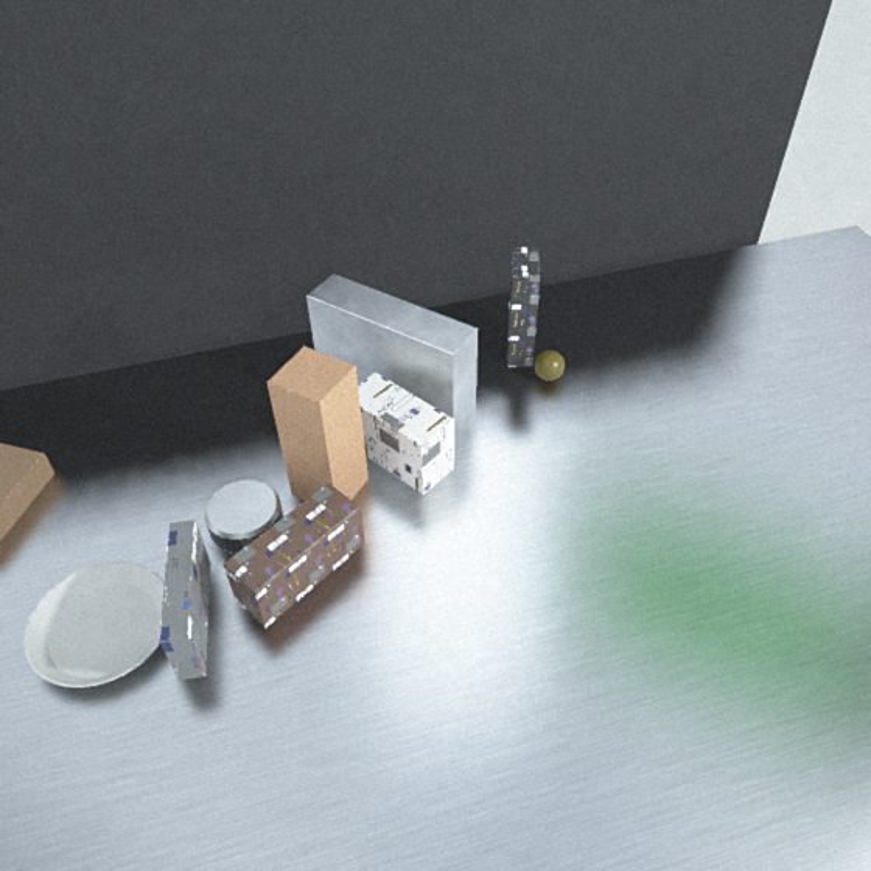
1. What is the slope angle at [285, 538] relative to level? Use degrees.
About 0 deg.
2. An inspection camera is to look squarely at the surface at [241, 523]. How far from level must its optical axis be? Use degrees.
About 90 deg.
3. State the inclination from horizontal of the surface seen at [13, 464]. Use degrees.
About 0 deg.
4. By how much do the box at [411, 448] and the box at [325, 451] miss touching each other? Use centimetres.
About 2.5 centimeters.
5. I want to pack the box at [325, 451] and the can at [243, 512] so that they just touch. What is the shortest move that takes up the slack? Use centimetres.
About 2.1 centimeters.
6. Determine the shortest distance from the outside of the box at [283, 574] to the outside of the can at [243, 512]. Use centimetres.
About 2.7 centimeters.
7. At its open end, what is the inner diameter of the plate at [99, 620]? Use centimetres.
About 14.3 centimeters.
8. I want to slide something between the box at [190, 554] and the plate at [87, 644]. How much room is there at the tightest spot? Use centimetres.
About 0.7 centimeters.
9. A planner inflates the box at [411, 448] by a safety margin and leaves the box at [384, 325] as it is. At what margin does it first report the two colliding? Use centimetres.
About 1.2 centimeters.
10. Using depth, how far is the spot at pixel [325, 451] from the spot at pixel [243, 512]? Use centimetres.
About 12.5 centimeters.
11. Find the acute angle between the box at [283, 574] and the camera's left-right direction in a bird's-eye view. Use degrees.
About 48 deg.
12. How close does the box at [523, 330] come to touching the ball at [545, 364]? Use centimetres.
About 0.7 centimeters.
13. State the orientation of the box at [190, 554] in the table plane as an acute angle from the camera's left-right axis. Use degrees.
About 81 deg.
